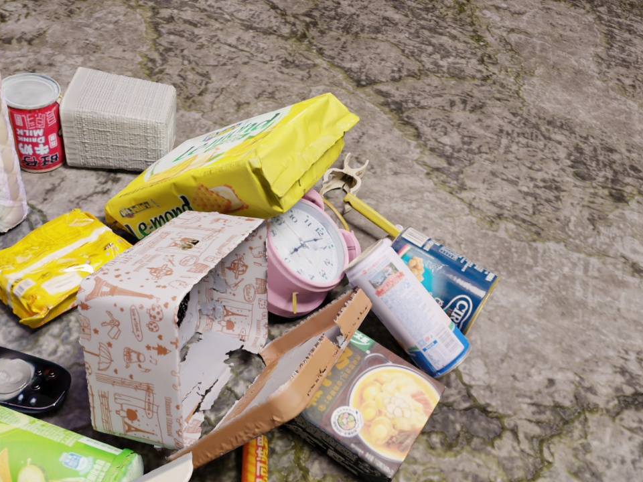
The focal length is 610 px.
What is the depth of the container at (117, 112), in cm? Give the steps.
Endpoints: (59, 117), (175, 117)
Physical size ≈ 13.5 cm
Size in the image = 175 - 59 = 116 px
Depth = focal length * physical size / size in the image = 610 * 13.5 / 116 = 71.0 cm
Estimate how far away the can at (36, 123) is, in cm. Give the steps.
Endpoints: (26, 72), (49, 171)
Physical size ≈ 11.4 cm
Size in the image = sqrt((49 - 26)^2 + (171 - 72)^2) = 102 px
Depth = focal length * physical size / size in the image = 610 * 11.4 / 102 = 68.2 cm
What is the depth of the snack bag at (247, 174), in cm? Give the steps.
Endpoints: (105, 206), (358, 121)
Physical size ≈ 27.1 cm
Size in the image = sqrt((358 - 105)^2 + (206 - 121)^2) = 267 px
Depth = focal length * physical size / size in the image = 610 * 27.1 / 267 = 61.9 cm
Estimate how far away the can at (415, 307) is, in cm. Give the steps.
Endpoints: (362, 252), (452, 369)
Physical size ≈ 14.2 cm
Size in the image = sqrt((452 - 362)^2 + (369 - 252)^2) = 148 px
Depth = focal length * physical size / size in the image = 610 * 14.2 / 148 = 58.5 cm
